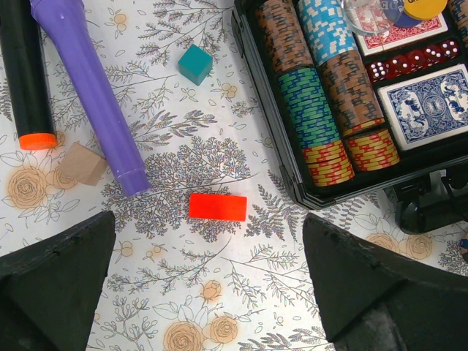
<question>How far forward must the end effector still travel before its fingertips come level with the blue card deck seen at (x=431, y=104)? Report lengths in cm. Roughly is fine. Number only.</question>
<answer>17</answer>
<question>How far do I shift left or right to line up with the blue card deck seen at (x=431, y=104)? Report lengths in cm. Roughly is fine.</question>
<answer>right: 22</answer>
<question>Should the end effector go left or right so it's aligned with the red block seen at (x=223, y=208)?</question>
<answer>right</answer>
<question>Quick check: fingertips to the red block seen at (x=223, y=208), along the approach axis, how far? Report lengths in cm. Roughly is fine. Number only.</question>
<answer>9</answer>
